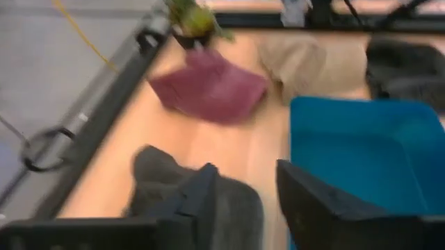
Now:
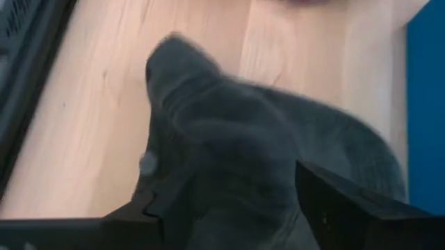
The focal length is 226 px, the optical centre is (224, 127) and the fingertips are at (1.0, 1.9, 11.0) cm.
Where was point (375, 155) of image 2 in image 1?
[247, 203]
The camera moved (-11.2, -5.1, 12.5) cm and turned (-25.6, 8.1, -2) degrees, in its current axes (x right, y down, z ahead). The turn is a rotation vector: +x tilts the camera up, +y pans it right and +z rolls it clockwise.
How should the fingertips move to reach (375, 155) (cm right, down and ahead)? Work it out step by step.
Match in image 1: (247, 203)
Lens distortion: small
Without the rotation = (247, 203) rotated by (25.6, -8.1, 2) degrees = (213, 99)
Parallax in x = 213 - 375 = -162 px
Pixels from centre = 213 - 224 = -11 px
Depth = (focal length × move right - pixels from centre × move ahead) / parallax = (226 × (-11.2) - (-11) × 12.5) / (-162) = (-2531.2 - (-137.5)) / (-162) = -2393.7 / (-162) = 14.8 cm
Right of the camera = (x - centre x) × depth / focal length = (375 - 224) × 14.8 / 226 = 9.9 cm
Down from the camera = (y - centre y) × depth / focal length = (155 - 127) × 14.8 / 226 = 1.8 cm
Offset = (right, down, depth) - fingertips = (9.9, 1.8, 14.8) - (1.0, 1.9, 11.0) = (8.9, -0.1, 3.8) cm
Between the fingers? no
